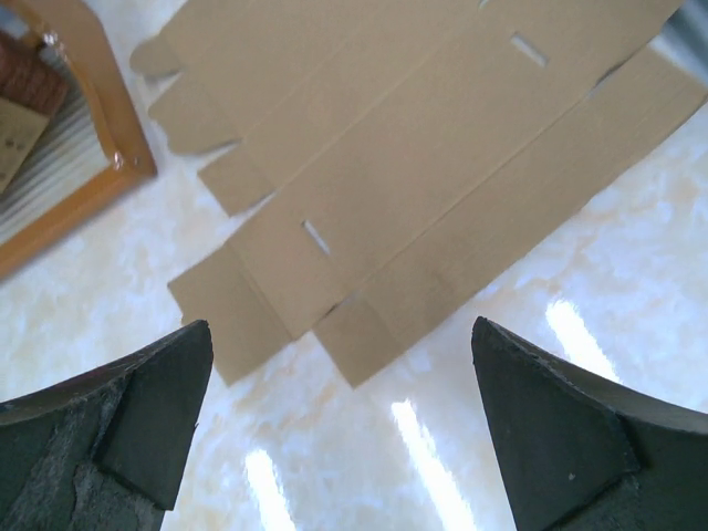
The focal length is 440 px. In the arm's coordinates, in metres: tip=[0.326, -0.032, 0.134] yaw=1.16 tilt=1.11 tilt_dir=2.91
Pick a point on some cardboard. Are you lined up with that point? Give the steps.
Cardboard: at (416, 152)
Going straight down, the gripper lands at: (410, 342)
Gap right in the image ≈ 0.008 m
Gap up in the image ≈ 0.120 m
Image right, in the arm's axes = (cos(yaw), sin(yaw)) = (cos(1.16), sin(1.16)) = (0.399, 0.917)
Image up, in the arm's axes = (-sin(yaw), cos(yaw)) = (-0.917, 0.399)
Move = gap right · image right + gap up · image up = 0.008 · (0.399, 0.917) + 0.120 · (-0.917, 0.399) = (-0.107, 0.055) m
New position = tip + move = (0.326, -0.032) + (-0.107, 0.055) = (0.219, 0.023) m
Distance to move = √((-0.107)² + 0.055²) = 0.120 m
Lined up (within 0.02 m)? 0.120 ≥ 0.02, so no
